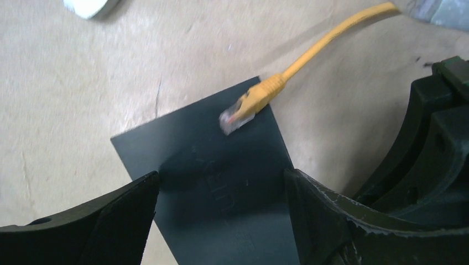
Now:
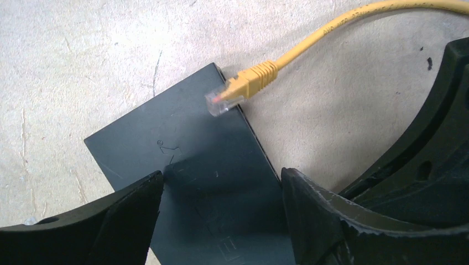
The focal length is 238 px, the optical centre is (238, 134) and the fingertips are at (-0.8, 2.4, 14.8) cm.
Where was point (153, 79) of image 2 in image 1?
[155, 110]
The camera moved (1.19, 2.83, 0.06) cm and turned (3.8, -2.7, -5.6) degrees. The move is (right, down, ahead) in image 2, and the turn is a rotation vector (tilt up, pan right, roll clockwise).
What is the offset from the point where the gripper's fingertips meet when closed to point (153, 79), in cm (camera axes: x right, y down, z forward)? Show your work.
Match in image 1: (155, 110)
Lens distortion: small
Without the rotation = (155, 110) rotated by (-3.8, 2.7, 5.6) degrees = (170, 119)
Disparity in y = 119 − 79 = 40 px
Pixels from centre = 119 − 134 = -15 px
Depth = (focal length × move down − pixels from centre × move ahead) / disparity = (238 × 2.83 − (-15) × 0.06) / 40 = (673.54 − (-0.9)) / 40 = 674.44 / 40 = 16.9 cm
Right of the camera = (x − centre x) × depth / focal length = (153 − 238) × 16.9 / 238 = -6.0 cm
Down from the camera = (y − centre y) × depth / focal length = (79 − 134) × 16.9 / 238 = -3.9 cm
Offset = (right, down, depth) − fingertips = (-6.0, -3.9, 16.9) − (-0.8, 2.4, 14.8) = (-5.2, -6.3, 2.1) cm
Between the fingers? no
